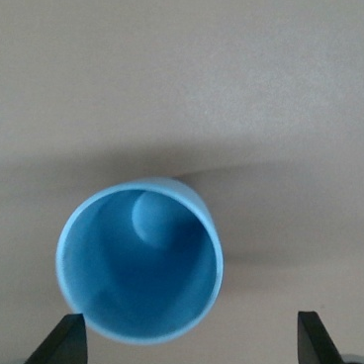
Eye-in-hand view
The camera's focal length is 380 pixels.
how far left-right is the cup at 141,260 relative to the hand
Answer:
left: 4.2 cm
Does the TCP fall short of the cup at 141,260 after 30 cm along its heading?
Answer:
no
